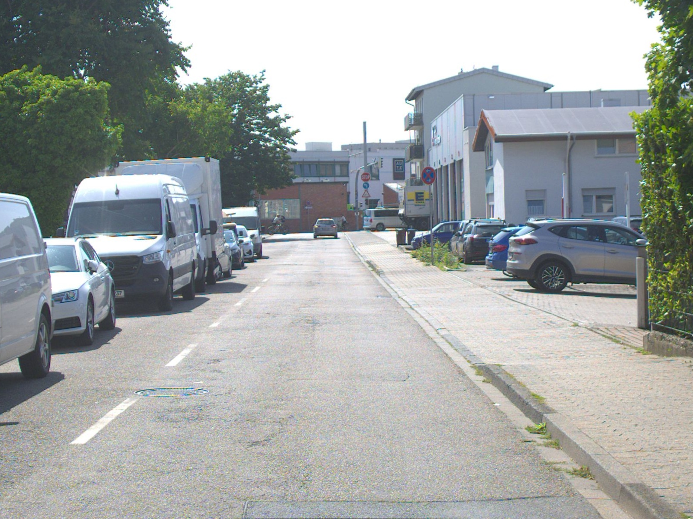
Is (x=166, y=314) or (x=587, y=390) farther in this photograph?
(x=166, y=314)

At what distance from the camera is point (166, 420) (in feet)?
39.0

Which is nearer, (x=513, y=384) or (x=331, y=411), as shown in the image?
(x=331, y=411)

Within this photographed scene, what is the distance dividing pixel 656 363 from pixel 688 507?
306 inches

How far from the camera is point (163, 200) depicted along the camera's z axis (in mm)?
27678

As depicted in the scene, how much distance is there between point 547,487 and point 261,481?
1.70 meters

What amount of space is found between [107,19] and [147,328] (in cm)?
2944

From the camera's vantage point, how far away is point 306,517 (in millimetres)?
7794

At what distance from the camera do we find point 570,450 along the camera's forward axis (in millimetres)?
10246

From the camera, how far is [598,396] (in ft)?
40.8

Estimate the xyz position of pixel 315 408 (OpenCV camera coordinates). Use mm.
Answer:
(-263, 1258, 12558)

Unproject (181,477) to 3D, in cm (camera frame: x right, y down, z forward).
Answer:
(-99, 131, 895)

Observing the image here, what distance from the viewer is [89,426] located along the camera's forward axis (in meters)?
11.4

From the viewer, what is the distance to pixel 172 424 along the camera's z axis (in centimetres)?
1149

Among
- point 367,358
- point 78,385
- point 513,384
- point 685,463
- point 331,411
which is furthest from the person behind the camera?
point 367,358

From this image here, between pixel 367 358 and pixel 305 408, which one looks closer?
pixel 305 408

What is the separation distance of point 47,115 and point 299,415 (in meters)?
27.3

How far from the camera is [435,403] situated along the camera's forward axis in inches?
511

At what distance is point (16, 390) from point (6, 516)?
6549 mm

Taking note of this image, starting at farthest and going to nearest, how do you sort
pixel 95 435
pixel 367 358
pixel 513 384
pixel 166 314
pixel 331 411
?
pixel 166 314 > pixel 367 358 > pixel 513 384 > pixel 331 411 > pixel 95 435

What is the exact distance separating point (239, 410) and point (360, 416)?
3.56ft

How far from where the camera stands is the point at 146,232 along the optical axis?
89.4 feet

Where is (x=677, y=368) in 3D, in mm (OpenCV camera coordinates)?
(3185, 1041, 14322)
